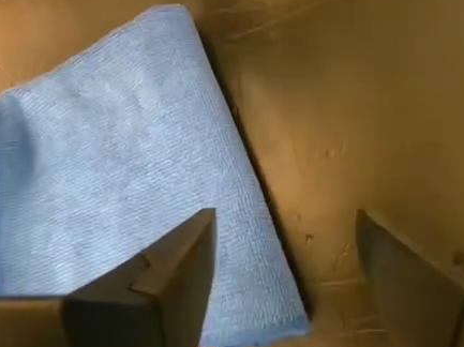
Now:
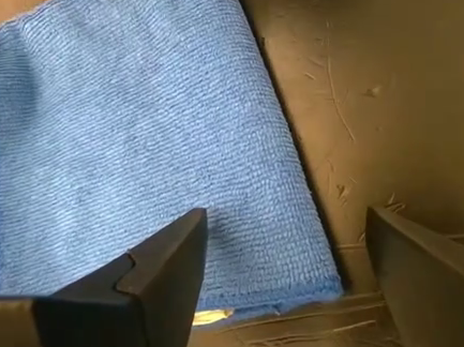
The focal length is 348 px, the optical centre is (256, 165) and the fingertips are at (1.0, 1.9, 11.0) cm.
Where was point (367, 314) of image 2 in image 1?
[334, 345]
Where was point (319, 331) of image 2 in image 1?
out of view
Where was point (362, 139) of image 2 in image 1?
[325, 196]
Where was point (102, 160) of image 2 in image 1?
[97, 217]
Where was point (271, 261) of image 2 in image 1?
[248, 306]
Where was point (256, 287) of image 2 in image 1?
[237, 328]
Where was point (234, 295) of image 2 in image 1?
[218, 336]
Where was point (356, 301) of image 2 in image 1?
[322, 336]
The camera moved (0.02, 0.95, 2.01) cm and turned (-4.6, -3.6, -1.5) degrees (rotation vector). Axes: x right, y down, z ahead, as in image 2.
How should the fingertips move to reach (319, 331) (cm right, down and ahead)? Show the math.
Match in image 1: out of view, so can't triangulate
Depth by eye ≈ 9.9 cm
Right of the camera = (x − centre x) × depth / focal length = (319 − 256) × 9.9 / 348 = 1.8 cm
Down from the camera = (y − centre y) × depth / focal length = (331 − 165) × 9.9 / 348 = 4.7 cm
From the fingertips = (right, down, depth) − fingertips = (1.8, 4.7, 9.9) − (1.0, 1.9, 11.0) = (0.8, 2.8, -1.1) cm
Is that point where the fingertips would close? no
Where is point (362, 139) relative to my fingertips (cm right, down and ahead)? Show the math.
Match in image 1: (325, 196)
Lens distortion: small
With the camera's turn undone = (325, 196) rotated by (4.6, 3.6, 1.5) degrees = (347, 170)
Disparity in y = 170 − 139 = 31 px
Pixels from centre = 170 − 165 = 5 px
Depth = (focal length × move down − pixels from centre × move ahead) / disparity = (348 × 0.95 − 5 × 2.01) / 31 = (330.6 − 10.05) / 31 = 320.55 / 31 = 10.3 cm
Right of the camera = (x − centre x) × depth / focal length = (362 − 256) × 10.3 / 348 = 3.1 cm
Down from the camera = (y − centre y) × depth / focal length = (139 − 165) × 10.3 / 348 = -0.8 cm
From the fingertips = (right, down, depth) − fingertips = (3.1, -0.8, 10.3) − (1.0, 1.9, 11.0) = (2.1, -2.7, -0.7) cm
Is that point where the fingertips would close? no
